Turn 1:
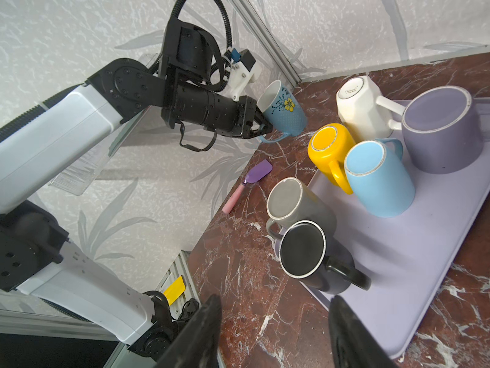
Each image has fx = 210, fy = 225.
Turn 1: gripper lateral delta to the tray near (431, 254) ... 21.6 centimeters to the right
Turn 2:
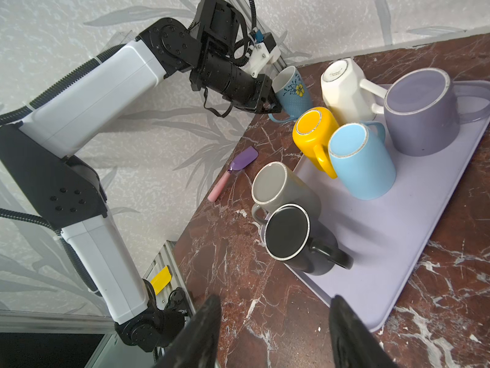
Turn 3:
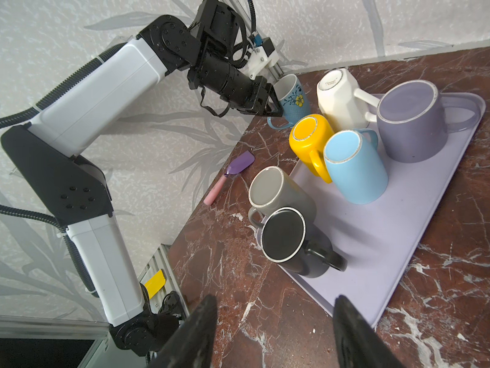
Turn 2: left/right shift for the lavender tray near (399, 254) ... 17.8 centimeters to the right
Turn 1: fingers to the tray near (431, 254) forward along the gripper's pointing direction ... 14.3 centimeters
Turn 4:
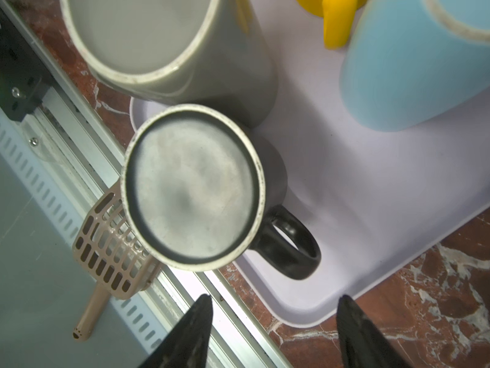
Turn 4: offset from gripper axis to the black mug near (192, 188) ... 4.1 centimeters to the left and 3.6 centimeters up
